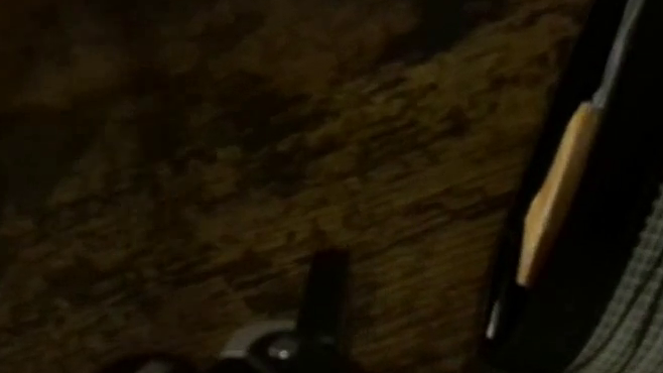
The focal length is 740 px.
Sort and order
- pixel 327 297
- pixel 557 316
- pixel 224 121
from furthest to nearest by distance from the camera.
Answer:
1. pixel 224 121
2. pixel 557 316
3. pixel 327 297

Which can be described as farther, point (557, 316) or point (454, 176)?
point (454, 176)

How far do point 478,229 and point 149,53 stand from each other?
86mm

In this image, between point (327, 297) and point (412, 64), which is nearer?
point (327, 297)

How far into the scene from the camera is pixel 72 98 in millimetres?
174

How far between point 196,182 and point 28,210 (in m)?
0.040

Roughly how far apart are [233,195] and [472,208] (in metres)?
0.057

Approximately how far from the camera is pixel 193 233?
18.3 centimetres

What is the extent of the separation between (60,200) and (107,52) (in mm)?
37

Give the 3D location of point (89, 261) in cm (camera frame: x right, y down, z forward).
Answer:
(-5.8, 1.8, 18.6)

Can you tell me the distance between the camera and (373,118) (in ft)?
0.563

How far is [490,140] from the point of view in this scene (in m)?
0.172

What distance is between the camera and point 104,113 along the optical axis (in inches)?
6.89

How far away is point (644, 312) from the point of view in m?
0.151

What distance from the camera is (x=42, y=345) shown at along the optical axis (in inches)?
7.63

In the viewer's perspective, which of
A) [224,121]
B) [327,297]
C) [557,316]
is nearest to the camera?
[327,297]

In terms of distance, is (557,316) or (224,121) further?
(224,121)

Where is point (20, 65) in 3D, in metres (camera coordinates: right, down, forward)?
(-0.068, -0.026, 0.173)

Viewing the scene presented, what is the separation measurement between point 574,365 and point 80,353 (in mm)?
123

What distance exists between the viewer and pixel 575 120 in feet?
0.482

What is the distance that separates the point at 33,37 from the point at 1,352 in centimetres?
8.0

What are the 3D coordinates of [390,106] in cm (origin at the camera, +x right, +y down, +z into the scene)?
(1.4, -1.8, 17.1)

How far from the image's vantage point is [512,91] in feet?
0.550
